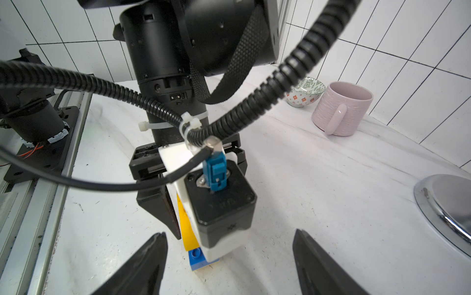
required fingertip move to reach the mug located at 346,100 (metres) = right 0.238, up 0.016, forward 0.282
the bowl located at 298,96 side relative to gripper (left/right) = right
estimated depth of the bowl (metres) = 0.423
